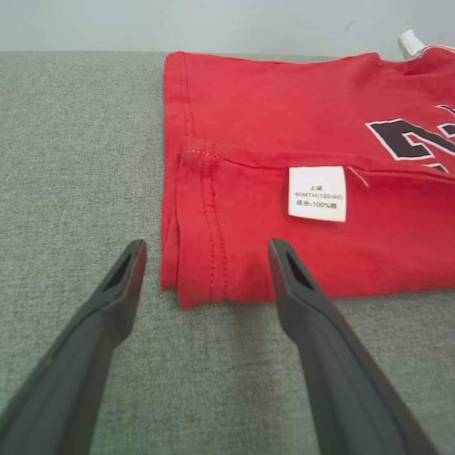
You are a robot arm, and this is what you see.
[INFO] width (the white label): 25mm.
[INFO] the red garment at (x=443, y=229) z-depth: 142mm.
[INFO] the white label depth estimate: 141mm.
